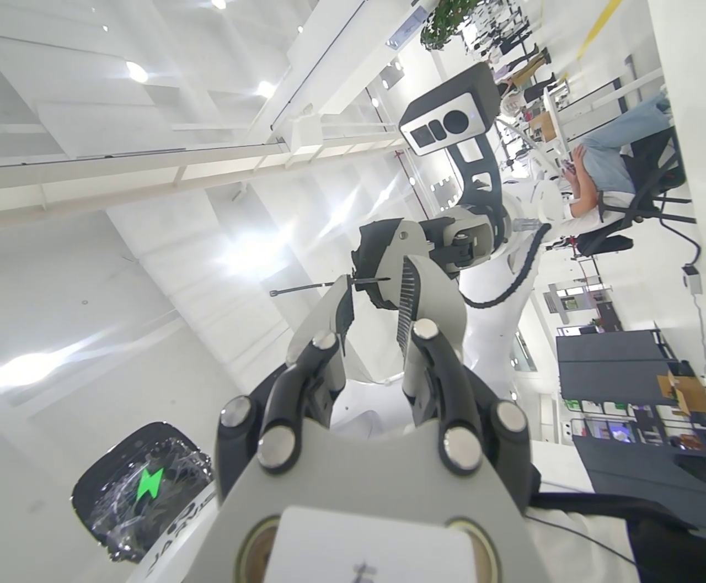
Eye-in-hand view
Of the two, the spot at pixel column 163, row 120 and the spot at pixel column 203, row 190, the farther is the spot at pixel column 203, row 190.
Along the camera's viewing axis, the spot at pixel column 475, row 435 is 0.06 meters out.
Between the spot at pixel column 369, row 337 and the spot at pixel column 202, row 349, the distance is 3.13 meters.
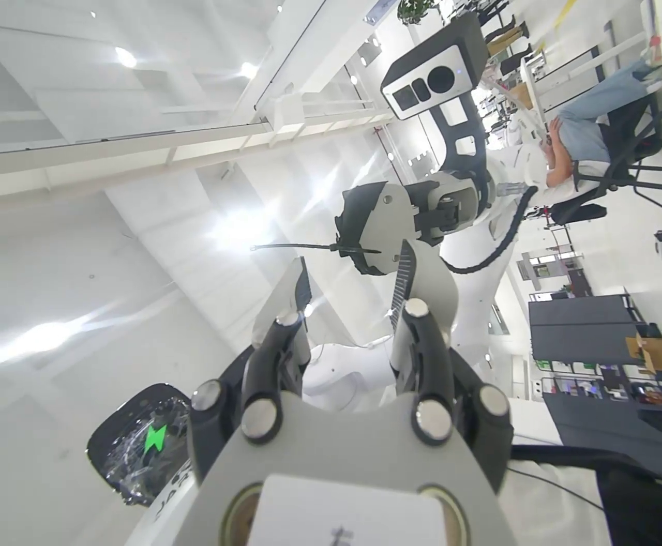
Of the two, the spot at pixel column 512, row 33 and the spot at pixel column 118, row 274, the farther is the spot at pixel column 512, row 33.
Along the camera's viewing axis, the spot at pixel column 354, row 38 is 4.17 meters out.
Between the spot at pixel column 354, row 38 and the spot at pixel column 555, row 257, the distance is 6.13 meters.
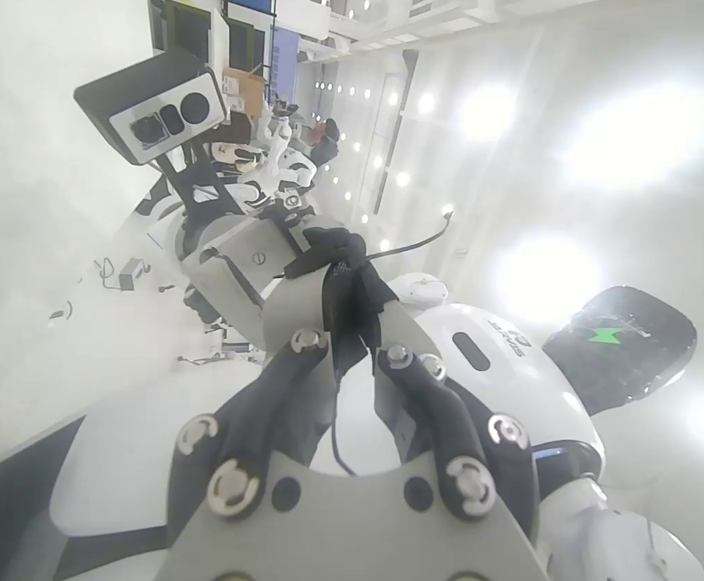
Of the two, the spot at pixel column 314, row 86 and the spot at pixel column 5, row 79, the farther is the spot at pixel column 314, row 86.
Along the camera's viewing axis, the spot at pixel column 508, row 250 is 4.28 meters out.
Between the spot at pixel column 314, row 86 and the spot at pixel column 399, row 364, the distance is 8.17 meters.
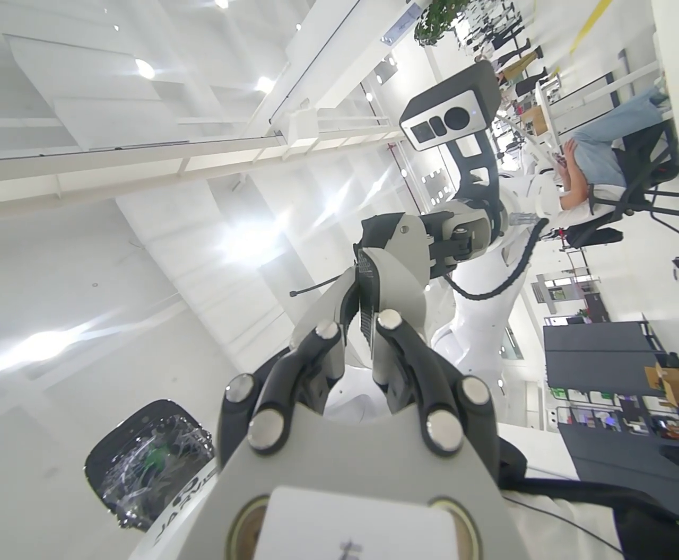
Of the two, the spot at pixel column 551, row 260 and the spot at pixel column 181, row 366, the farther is the spot at pixel column 551, row 260.
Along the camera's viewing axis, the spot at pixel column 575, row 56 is 3.01 meters out.
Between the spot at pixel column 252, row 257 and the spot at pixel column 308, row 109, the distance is 3.31 meters.
